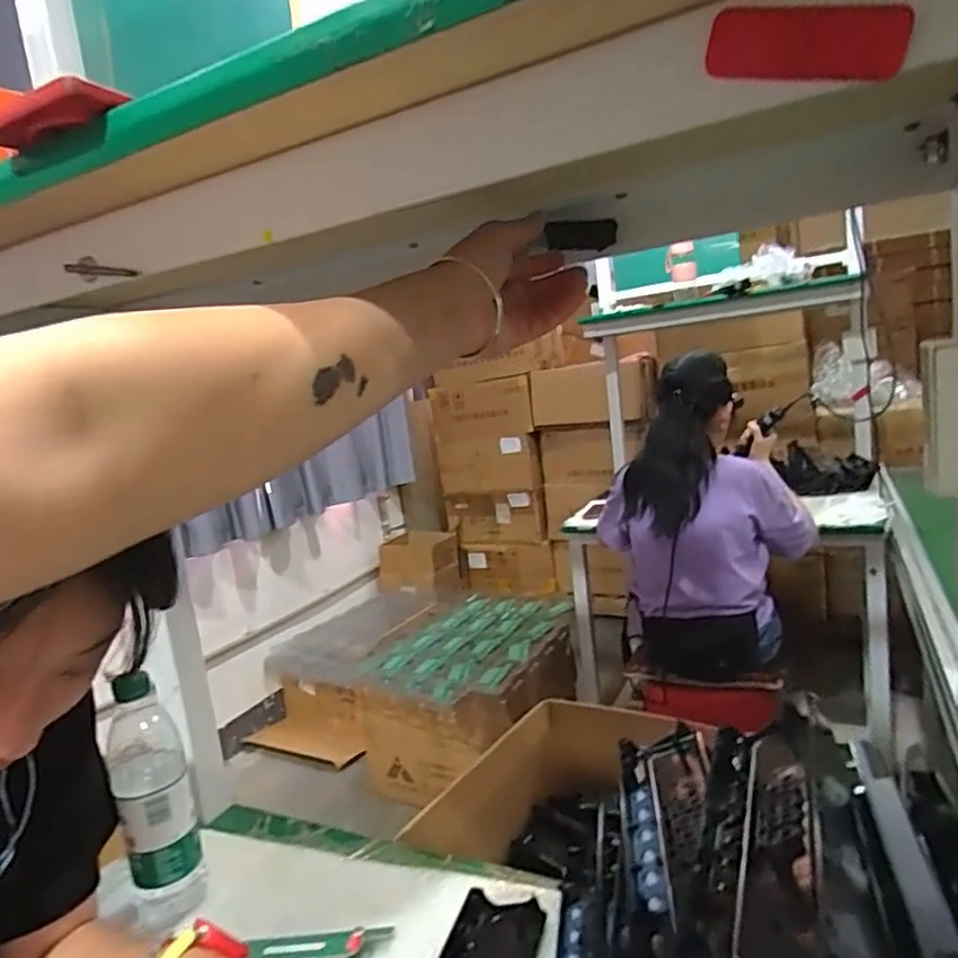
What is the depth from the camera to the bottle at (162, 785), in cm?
62.8
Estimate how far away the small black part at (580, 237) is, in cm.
48.2
